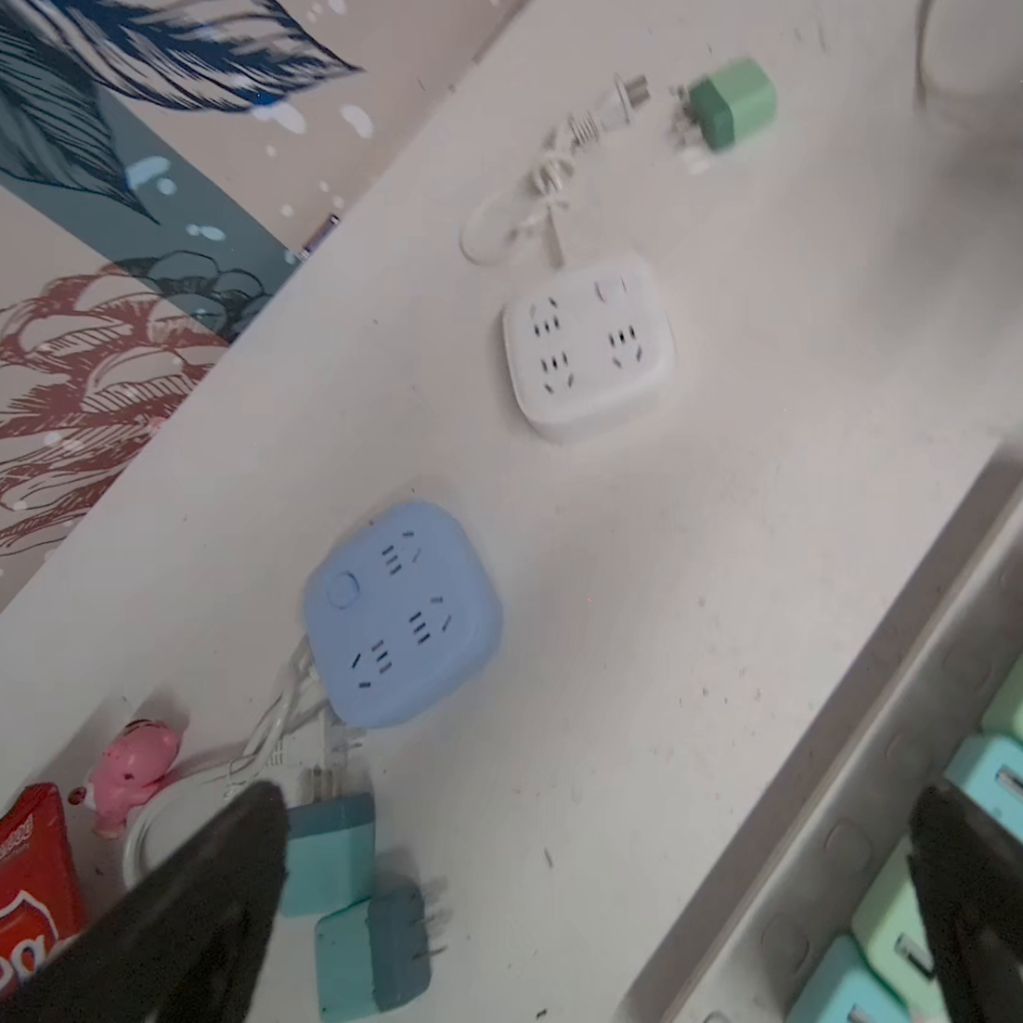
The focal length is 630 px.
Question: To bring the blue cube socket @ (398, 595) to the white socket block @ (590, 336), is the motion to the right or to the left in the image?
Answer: right

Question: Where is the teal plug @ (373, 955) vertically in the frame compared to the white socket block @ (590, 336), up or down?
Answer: down

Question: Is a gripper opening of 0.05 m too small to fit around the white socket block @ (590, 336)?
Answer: Yes.

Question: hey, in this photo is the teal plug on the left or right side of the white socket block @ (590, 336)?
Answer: left

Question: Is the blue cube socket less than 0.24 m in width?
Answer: Yes.

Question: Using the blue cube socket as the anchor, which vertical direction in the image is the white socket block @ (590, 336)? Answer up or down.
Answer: up

